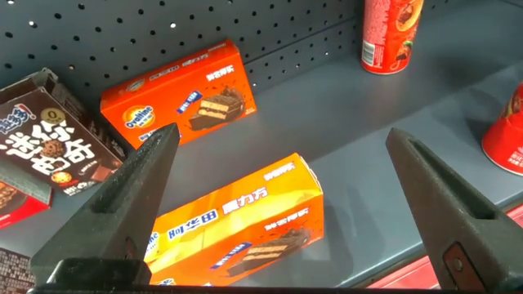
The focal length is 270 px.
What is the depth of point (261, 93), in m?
0.421
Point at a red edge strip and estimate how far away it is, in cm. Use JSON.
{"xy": [414, 277], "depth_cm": 23.7}
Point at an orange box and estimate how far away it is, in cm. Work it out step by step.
Position in the image: (193, 94)
Edge pixels: (116, 128), (245, 75)
Size in the image = sqrt((245 - 116)^2 + (128 - 75)^2) = 139 px
Actual size: about 17.5 cm
Distance = focal length * actual size / size in the image = 270 * 17.5 / 139 = 34.0 cm
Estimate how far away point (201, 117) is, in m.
0.367
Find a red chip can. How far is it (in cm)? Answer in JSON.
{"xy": [391, 20], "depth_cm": 32.8}
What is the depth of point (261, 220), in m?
0.184
